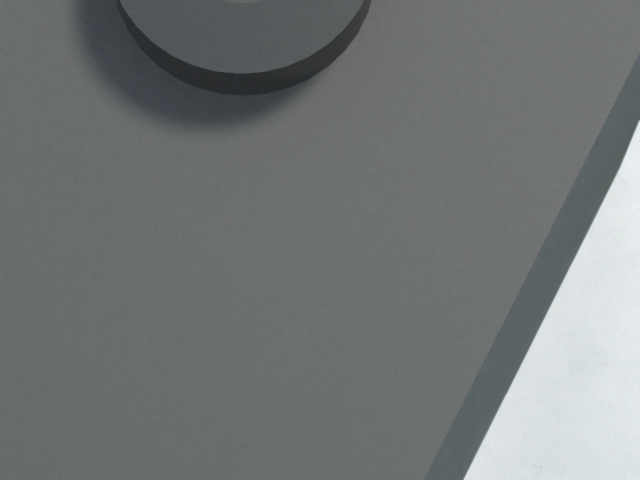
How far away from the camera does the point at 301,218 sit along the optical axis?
0.690 meters

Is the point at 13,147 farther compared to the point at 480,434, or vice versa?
the point at 480,434

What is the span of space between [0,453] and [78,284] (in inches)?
1.89

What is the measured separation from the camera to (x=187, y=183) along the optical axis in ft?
2.270

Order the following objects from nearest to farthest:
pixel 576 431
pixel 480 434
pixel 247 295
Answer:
pixel 247 295 → pixel 480 434 → pixel 576 431

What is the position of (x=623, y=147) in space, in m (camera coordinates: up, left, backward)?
(0.035, -0.114, -1.002)

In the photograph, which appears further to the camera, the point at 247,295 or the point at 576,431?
the point at 576,431

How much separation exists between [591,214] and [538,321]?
0.046 metres

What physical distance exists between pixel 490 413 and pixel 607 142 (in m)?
0.214

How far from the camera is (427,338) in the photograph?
68.2cm

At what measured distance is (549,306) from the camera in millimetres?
1075

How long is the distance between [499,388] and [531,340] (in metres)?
0.117

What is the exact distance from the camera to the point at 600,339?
1.088 metres

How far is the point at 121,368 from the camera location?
0.680 meters

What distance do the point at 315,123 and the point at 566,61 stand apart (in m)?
0.068

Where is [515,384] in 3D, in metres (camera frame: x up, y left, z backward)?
(-0.059, -0.080, -1.084)

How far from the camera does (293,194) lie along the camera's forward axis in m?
0.691

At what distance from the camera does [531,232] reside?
68.9cm

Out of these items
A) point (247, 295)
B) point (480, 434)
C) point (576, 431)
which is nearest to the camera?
point (247, 295)

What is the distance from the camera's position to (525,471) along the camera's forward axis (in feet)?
3.527

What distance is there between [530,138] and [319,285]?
0.068m

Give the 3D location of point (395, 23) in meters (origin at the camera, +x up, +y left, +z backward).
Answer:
(0.057, -0.020, -0.703)
